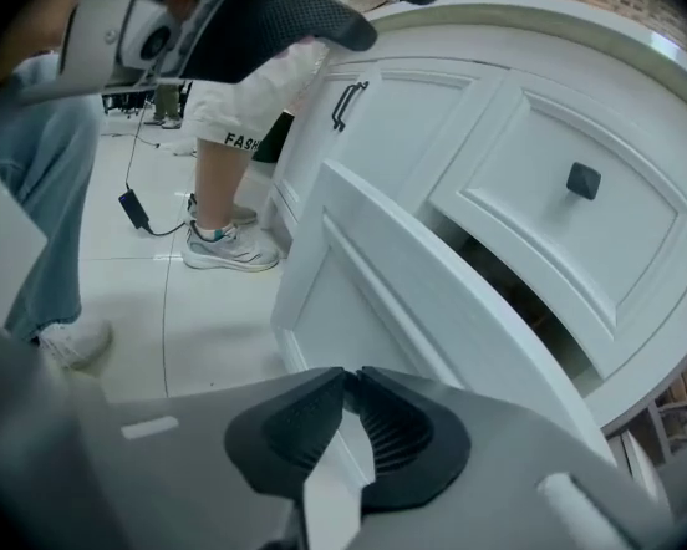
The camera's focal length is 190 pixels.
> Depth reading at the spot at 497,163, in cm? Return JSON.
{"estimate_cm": 14.6}
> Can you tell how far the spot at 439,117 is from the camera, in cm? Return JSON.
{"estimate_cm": 18.8}
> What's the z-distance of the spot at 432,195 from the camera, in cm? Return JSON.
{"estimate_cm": 20.7}
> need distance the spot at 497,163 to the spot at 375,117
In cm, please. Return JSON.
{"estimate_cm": 23.4}
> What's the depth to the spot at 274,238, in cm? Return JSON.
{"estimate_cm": 70.0}
